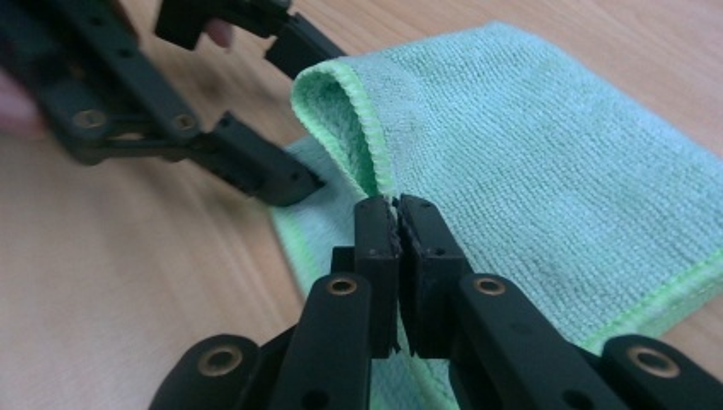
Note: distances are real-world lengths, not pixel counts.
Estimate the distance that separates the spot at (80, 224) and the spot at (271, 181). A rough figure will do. 8 cm
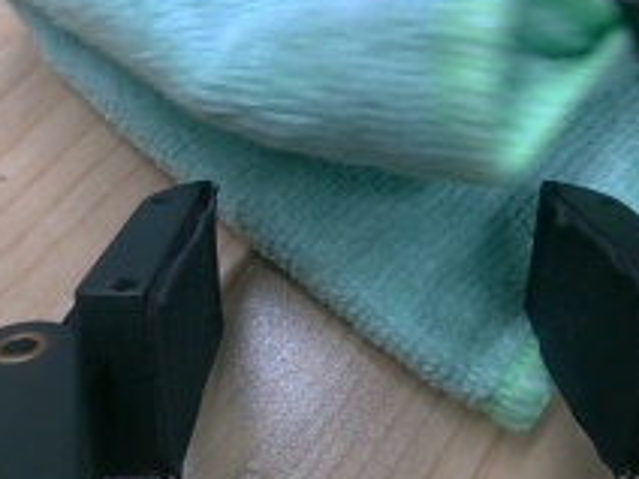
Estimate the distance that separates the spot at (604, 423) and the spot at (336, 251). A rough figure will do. 4 cm
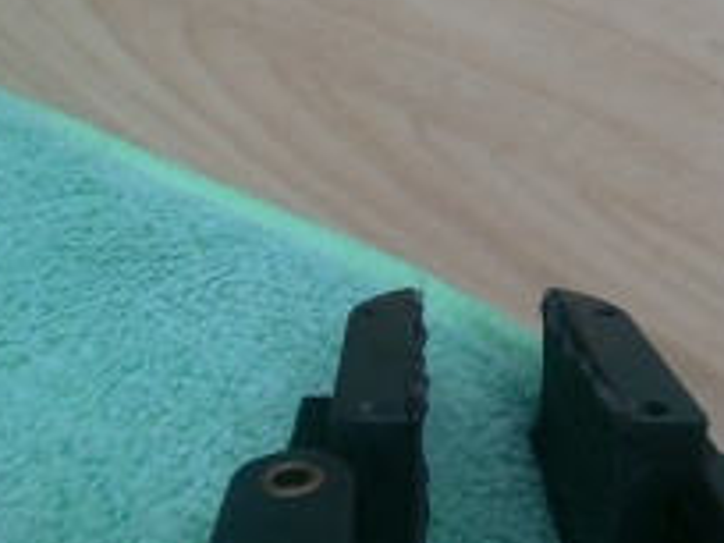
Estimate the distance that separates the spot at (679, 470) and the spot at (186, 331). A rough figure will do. 6 cm
